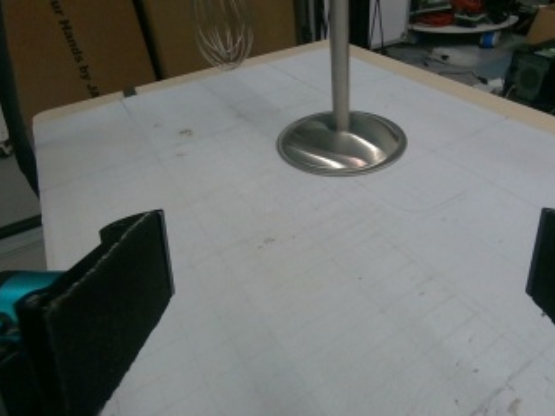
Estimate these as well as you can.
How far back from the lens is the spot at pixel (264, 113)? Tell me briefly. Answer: The camera sees the spot at pixel (264, 113) at a depth of 0.521 metres.
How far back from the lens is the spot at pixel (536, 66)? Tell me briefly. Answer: The camera sees the spot at pixel (536, 66) at a depth of 1.428 metres.
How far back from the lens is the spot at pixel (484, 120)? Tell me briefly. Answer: The camera sees the spot at pixel (484, 120) at a depth of 0.438 metres.
